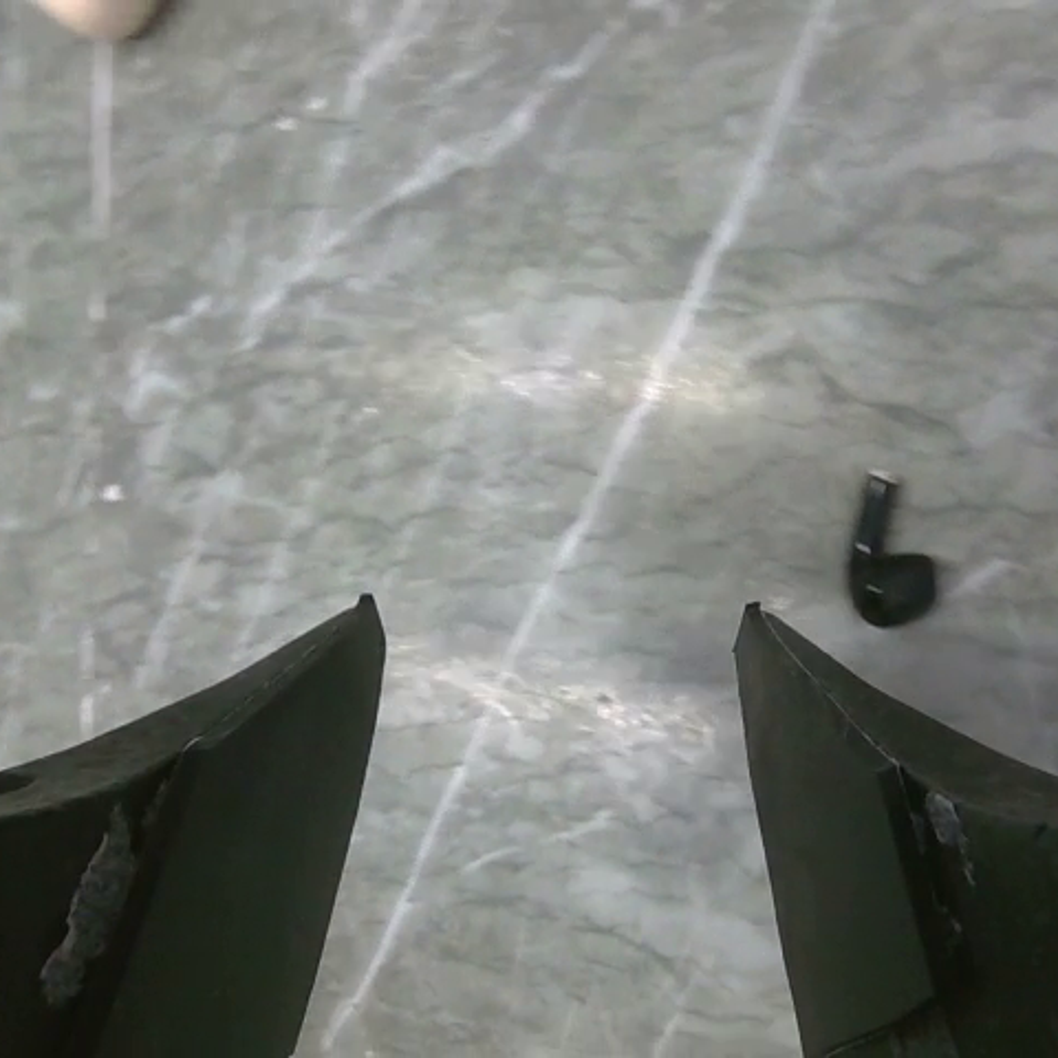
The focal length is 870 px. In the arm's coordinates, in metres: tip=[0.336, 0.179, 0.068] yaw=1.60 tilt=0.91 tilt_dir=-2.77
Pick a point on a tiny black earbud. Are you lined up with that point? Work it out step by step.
Tiny black earbud: at (891, 585)
Going straight down, the gripper lands at: (665, 595)
Error right in the picture ≈ 0.049 m
Error up in the picture ≈ 0.004 m
Picture right, in the arm's axes = (cos(yaw), sin(yaw)) = (cos(1.60), sin(1.60)) = (-0.029, 1.000)
Picture up, in the arm's axes = (-sin(yaw), cos(yaw)) = (-1.000, -0.029)
Move = error right * picture right + error up * picture up = 0.049 * (-0.029, 1.000) + 0.004 * (-1.000, -0.029) = (-0.005, 0.049) m
Goal = tip + move = (0.336, 0.179) + (-0.005, 0.049) = (0.331, 0.228) m
Distance to move = sqrt((-0.005)^2 + 0.049^2) = 0.049 m
Lined up (within 0.02 m)? 0.049 >= 0.02, so no
